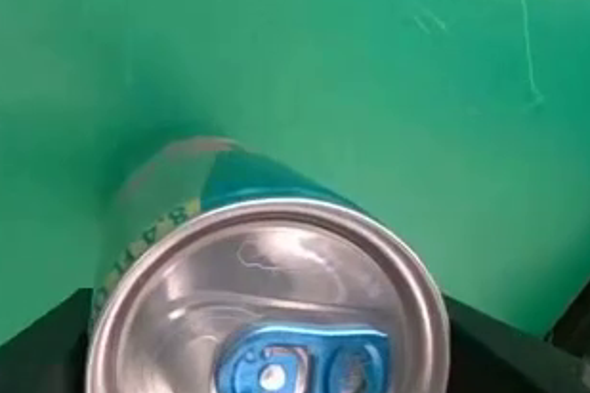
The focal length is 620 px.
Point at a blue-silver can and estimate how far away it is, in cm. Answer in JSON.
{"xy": [264, 382], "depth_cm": 8.8}
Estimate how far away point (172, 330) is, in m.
0.087
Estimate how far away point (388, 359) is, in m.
0.090
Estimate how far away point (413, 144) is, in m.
0.225
